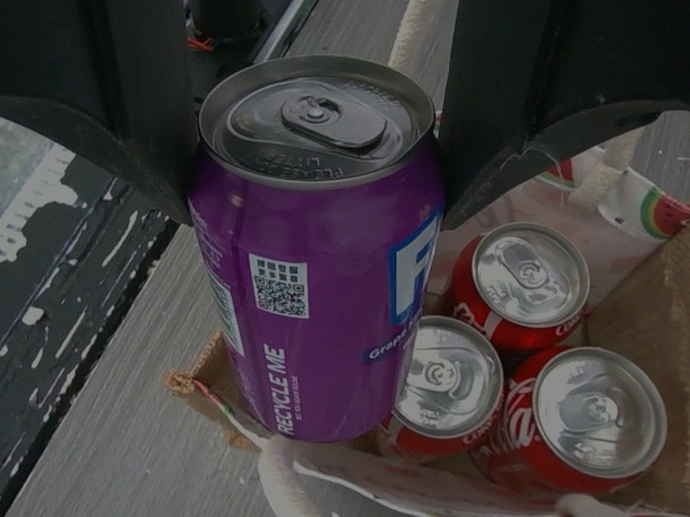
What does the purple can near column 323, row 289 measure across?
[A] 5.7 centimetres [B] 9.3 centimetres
A
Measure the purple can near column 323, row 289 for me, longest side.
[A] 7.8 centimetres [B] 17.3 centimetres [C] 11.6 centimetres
C
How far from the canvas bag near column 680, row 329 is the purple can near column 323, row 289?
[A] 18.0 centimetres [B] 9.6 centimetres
A
